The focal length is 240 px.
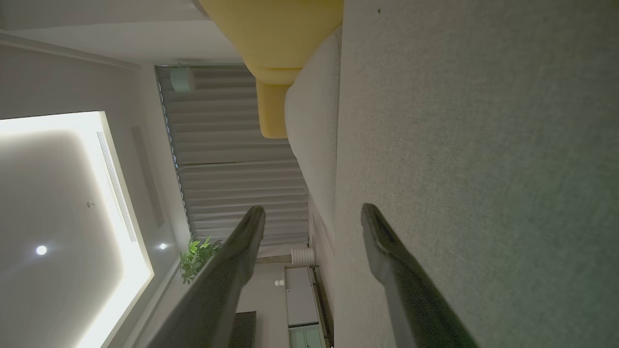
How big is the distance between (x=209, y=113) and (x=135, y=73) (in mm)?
1037

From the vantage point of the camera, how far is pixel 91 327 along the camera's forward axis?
2201mm

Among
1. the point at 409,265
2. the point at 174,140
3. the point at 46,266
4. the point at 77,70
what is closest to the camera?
the point at 409,265

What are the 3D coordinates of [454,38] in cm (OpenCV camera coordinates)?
(7.8, -8.4, 12.5)

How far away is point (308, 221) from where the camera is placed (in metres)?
4.288

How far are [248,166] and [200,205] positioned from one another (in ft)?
3.452

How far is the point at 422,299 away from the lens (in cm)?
6.2

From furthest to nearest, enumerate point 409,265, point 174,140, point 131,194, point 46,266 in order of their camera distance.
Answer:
point 174,140 → point 131,194 → point 46,266 → point 409,265

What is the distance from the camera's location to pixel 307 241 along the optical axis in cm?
444.4

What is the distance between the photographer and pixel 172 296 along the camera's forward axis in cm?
328.7

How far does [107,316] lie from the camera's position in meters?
2.356

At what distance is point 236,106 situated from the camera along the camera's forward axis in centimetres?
352.2

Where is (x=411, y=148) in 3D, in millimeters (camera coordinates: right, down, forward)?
(72, -32, 169)

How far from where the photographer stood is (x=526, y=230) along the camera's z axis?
9.7 cm

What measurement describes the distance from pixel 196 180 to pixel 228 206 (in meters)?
0.653

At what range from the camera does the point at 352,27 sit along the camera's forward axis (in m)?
0.287

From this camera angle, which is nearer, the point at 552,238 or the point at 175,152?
the point at 552,238

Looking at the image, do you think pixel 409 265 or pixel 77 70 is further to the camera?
pixel 77 70

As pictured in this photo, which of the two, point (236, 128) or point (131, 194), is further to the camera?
point (236, 128)

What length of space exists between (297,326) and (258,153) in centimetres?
251.0

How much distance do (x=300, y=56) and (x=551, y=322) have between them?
3.891ft

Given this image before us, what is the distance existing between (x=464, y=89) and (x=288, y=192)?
13.011 ft

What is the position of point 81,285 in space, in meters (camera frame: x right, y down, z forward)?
(-2.131, 0.864, 2.127)
